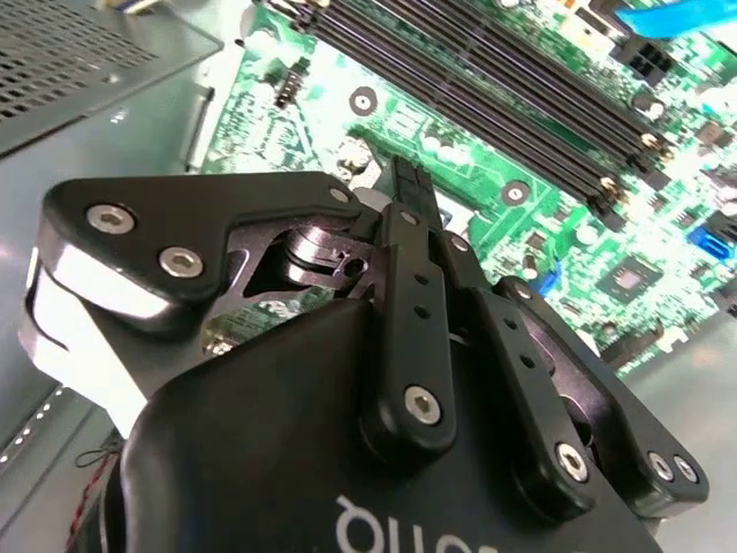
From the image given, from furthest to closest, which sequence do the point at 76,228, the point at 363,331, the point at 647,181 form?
1. the point at 647,181
2. the point at 363,331
3. the point at 76,228

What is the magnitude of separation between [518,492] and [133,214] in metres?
0.079

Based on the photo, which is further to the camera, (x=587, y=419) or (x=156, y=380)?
(x=587, y=419)

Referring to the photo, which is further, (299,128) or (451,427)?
(299,128)

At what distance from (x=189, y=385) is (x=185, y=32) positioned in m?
0.166

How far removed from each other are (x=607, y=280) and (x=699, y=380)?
0.288ft

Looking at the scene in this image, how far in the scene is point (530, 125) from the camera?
0.573 ft

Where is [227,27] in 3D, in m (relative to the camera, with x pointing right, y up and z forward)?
(-0.055, 0.098, 0.180)

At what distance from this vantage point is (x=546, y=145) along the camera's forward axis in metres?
0.178

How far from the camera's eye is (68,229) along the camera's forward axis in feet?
0.222

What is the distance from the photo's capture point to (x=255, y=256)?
0.104 m

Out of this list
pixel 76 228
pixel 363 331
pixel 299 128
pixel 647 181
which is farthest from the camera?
pixel 299 128

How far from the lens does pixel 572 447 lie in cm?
7.7

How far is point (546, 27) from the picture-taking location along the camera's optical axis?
0.515ft

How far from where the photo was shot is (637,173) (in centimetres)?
16.7

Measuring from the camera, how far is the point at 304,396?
7.0cm

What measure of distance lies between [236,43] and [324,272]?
0.119 meters

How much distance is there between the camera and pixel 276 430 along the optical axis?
63 mm

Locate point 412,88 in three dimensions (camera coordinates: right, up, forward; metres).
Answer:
(0.018, 0.070, 0.171)

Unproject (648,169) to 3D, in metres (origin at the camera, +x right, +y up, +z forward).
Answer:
(0.103, 0.038, 0.164)

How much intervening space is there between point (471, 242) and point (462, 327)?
0.363 ft

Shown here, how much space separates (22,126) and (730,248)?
0.249m
